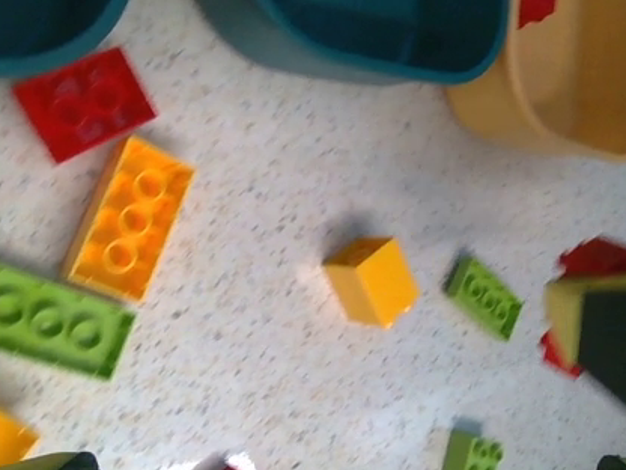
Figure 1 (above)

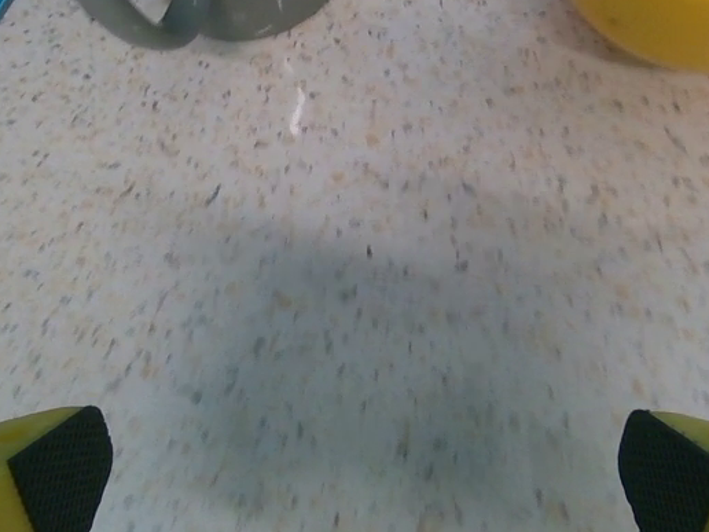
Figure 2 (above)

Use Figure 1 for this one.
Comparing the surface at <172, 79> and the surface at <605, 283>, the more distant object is the surface at <172, 79>.
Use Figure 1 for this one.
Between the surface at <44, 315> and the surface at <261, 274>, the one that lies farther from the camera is the surface at <261, 274>.
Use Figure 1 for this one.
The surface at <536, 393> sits 44 cm from the camera.
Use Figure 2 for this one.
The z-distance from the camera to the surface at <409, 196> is 17 cm.
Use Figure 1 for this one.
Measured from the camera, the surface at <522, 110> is 33 cm away.
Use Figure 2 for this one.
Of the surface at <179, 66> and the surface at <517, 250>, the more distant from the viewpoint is the surface at <179, 66>.
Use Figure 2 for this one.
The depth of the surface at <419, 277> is 16 cm.
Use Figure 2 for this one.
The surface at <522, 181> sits 17 cm from the camera.
